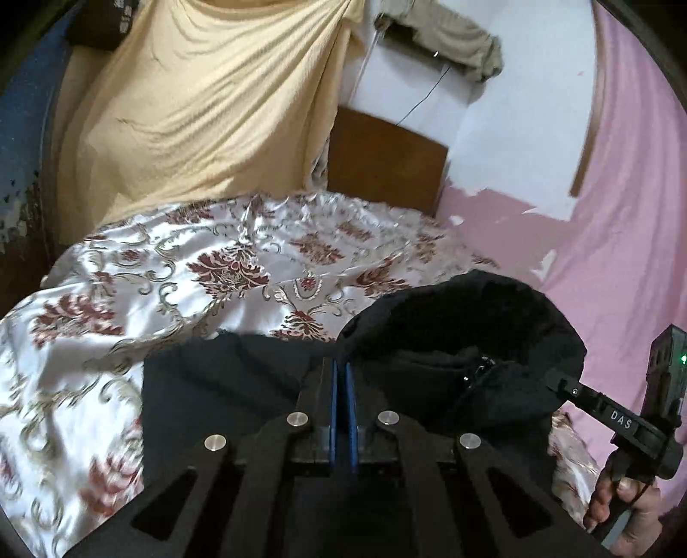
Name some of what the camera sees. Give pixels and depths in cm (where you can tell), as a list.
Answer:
- cream cloth (206, 107): 70.8 cm
- brown headboard (382, 159): 130.6 cm
- flowered bedspread (215, 275): 44.4 cm
- black hooded jacket (451, 326)
- pink drape (623, 215)

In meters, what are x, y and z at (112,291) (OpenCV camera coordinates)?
(-0.335, -0.011, 0.285)

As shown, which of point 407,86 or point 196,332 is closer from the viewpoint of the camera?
point 196,332

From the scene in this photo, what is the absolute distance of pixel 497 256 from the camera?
1.06 metres

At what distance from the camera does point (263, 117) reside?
2.695 feet

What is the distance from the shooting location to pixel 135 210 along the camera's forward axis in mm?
556

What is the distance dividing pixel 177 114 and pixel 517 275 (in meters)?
1.48

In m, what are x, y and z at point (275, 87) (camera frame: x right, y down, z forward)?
(-0.265, -0.865, 0.804)

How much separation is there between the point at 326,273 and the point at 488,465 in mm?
540

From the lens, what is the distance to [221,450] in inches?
2.42

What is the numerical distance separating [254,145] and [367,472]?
1.02 m

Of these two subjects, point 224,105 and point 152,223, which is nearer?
point 152,223

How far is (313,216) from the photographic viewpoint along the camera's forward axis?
958mm

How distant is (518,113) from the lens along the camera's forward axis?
0.85 m

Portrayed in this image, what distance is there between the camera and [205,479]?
5.0 centimetres

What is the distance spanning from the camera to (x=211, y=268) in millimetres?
453

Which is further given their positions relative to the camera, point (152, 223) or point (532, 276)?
point (532, 276)

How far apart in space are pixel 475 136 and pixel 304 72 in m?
1.01
